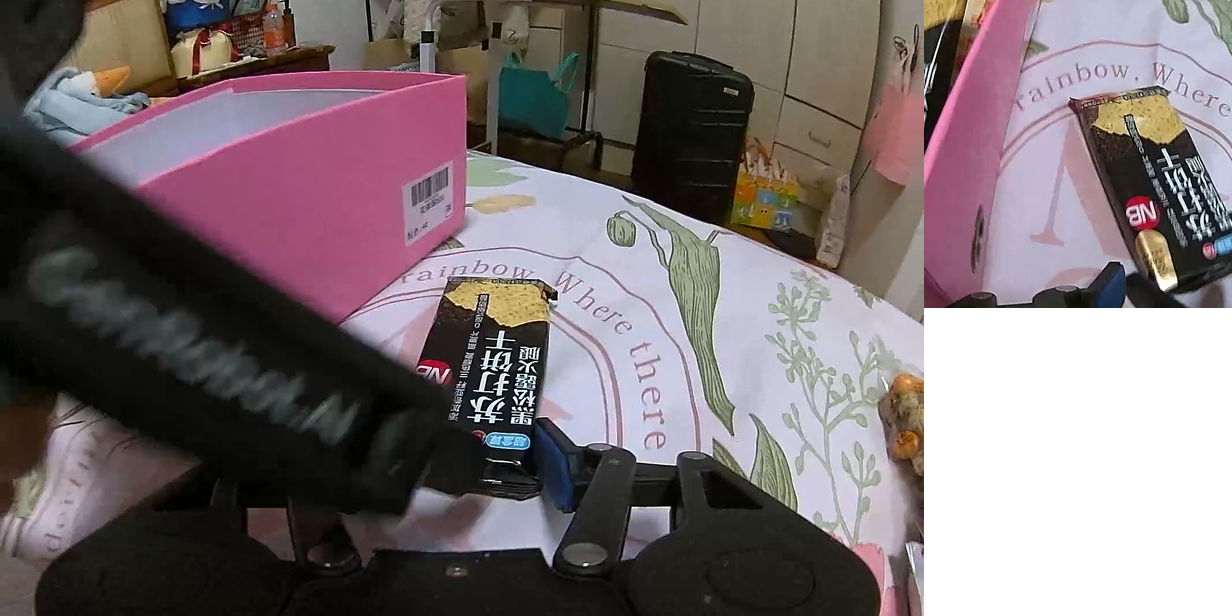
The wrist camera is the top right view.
Estimate the camera's range to the surface at (940,187).

Approximately 85 millimeters.

Checking: how far is the surface at (1228,37) from my camera right now?

Around 281 millimeters.

depth check: the black cracker packet @ (1149,184) vs the pink box @ (969,150), which is farther

That would be the black cracker packet.

How far away from the viewer does the surface at (935,26) sit?

130 millimeters from the camera.

Tell which is farther away: the surface at (1167,107) or the surface at (1052,18).

the surface at (1052,18)

Judging by depth only, is the surface at (1129,304) nearer to the viewer than the surface at (1097,132)? Write 1 for yes and 0 for no.

1

